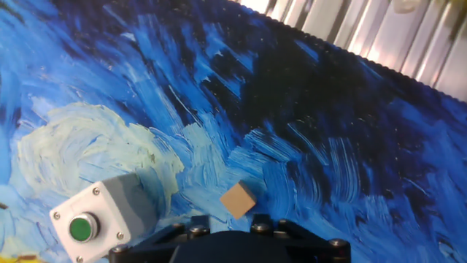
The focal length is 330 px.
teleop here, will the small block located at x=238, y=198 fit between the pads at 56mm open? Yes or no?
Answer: Yes
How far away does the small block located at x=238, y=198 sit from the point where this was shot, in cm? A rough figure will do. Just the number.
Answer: 36
